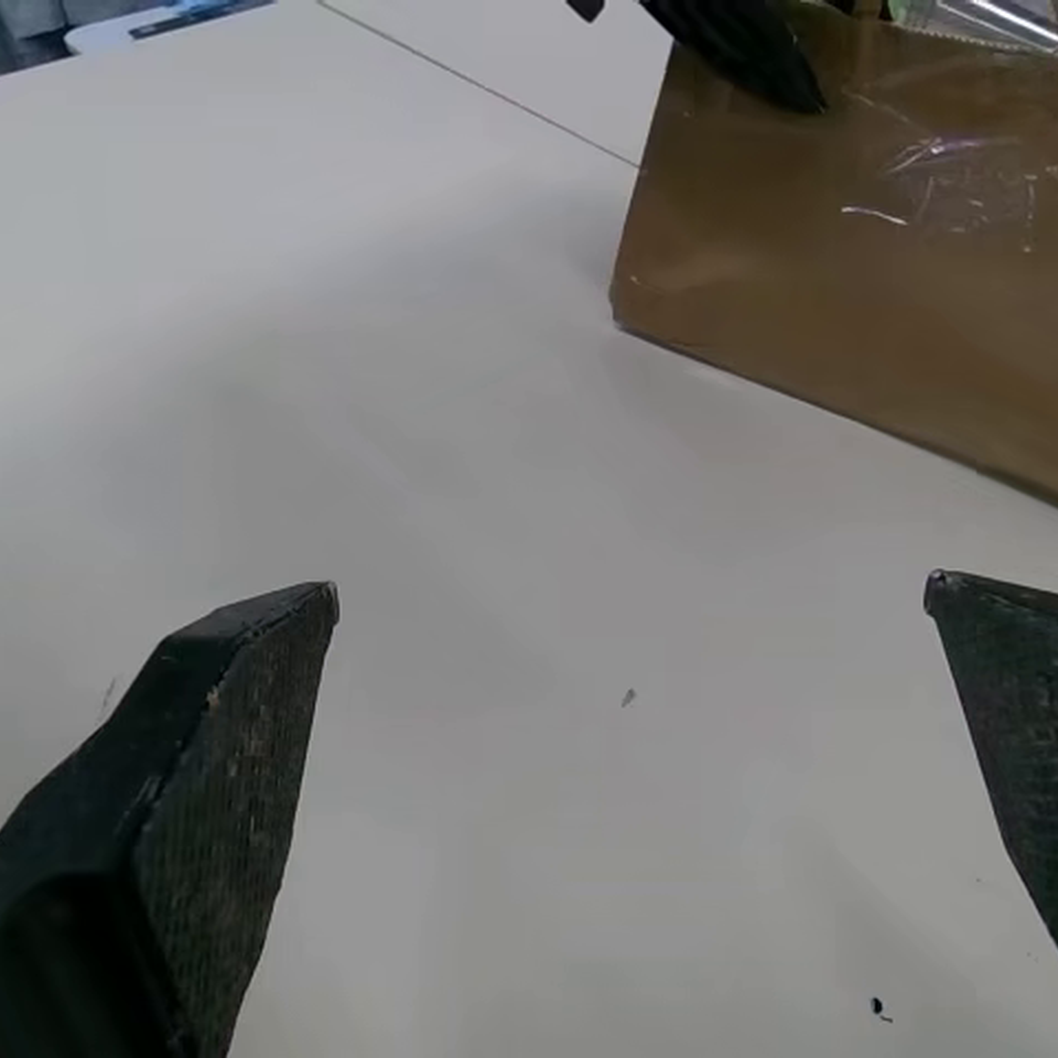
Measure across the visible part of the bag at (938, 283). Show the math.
Actual span ≈ 12.1 cm
Edges: (900, 435), (997, 48)
Span in the image = √((997 - 900)² + (435 - 48)²) = 399 px
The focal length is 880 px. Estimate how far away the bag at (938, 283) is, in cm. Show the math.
Distance = focal length · actual span / span in the image = 880 · 12.1 / 399 = 26.7 cm
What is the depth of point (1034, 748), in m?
0.081
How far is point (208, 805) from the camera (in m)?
0.068
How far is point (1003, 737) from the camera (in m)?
0.087
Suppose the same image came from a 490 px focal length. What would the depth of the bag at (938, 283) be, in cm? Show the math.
Distance = focal length · actual span / span in the image = 490 · 12.1 / 399 = 14.9 cm
